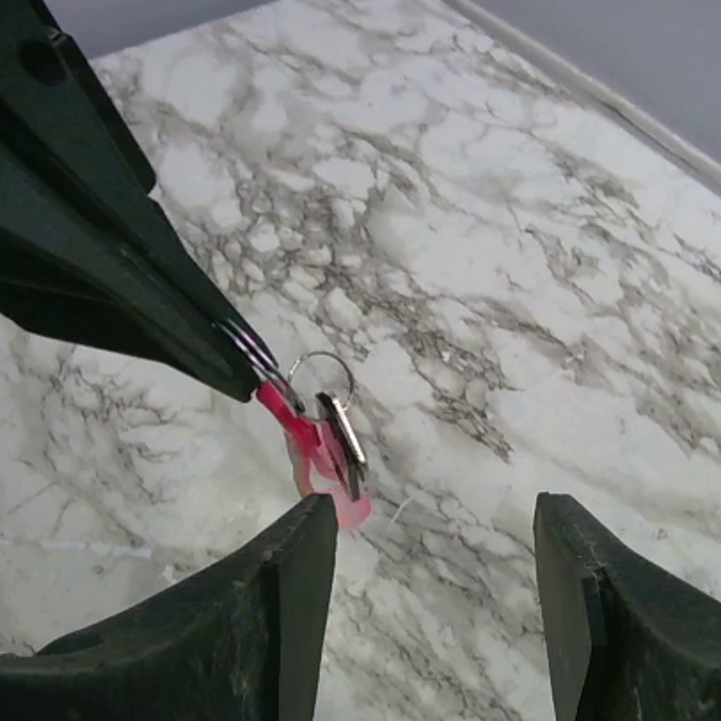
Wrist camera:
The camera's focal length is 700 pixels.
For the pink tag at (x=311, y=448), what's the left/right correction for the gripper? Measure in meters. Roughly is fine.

Left 0.03m

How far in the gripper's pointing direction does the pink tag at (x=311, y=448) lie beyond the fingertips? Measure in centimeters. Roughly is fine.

3cm

